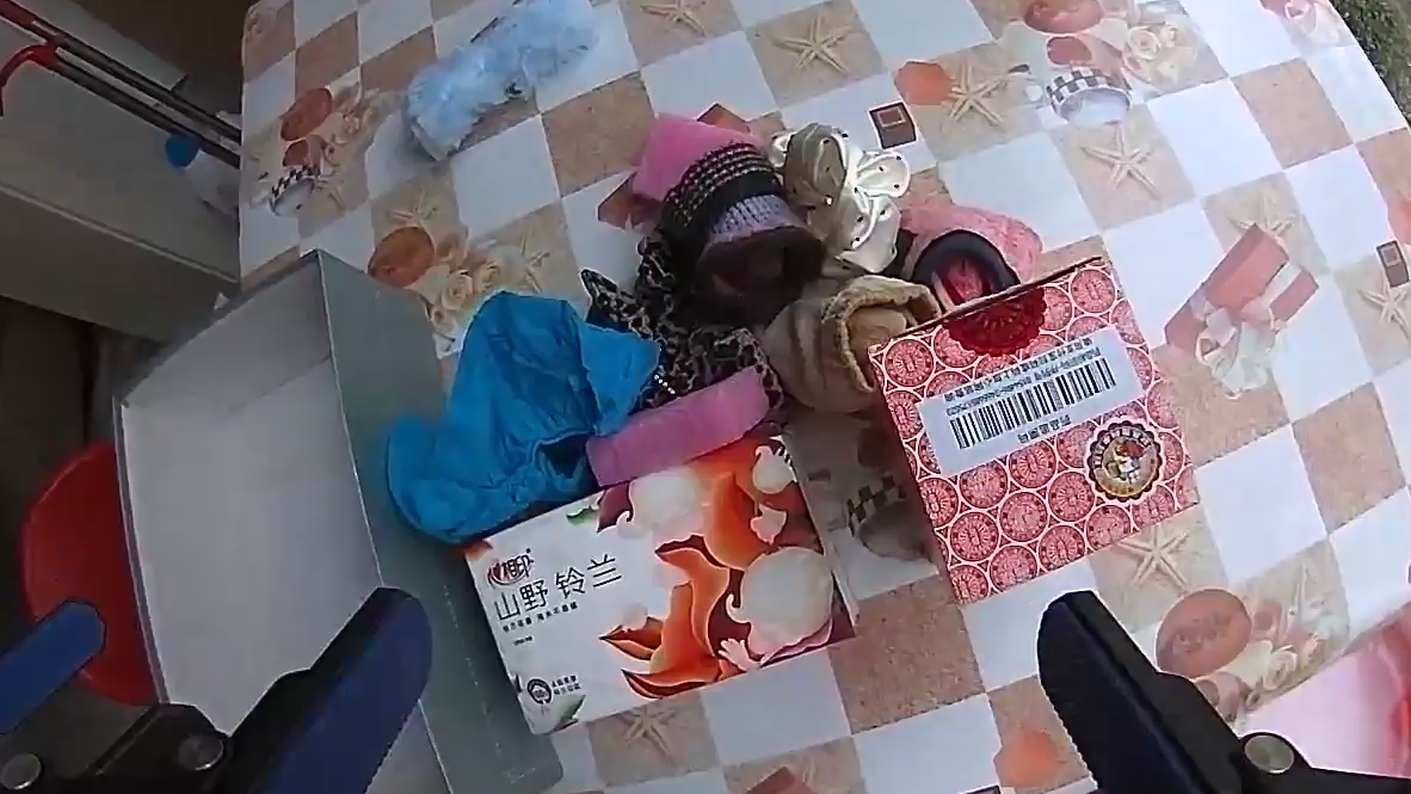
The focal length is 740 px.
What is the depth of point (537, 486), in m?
0.311
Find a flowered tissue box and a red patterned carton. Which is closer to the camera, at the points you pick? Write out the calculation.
Flowered tissue box: at (682, 578), depth: about 28.6 cm
Red patterned carton: at (1034, 416), depth: about 18.8 cm
Comparison: 18.8 < 28.6
Closer to the camera: red patterned carton
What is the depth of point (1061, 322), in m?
0.191
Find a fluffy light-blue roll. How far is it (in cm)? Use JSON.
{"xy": [549, 28], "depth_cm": 37.8}
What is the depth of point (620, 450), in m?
0.303
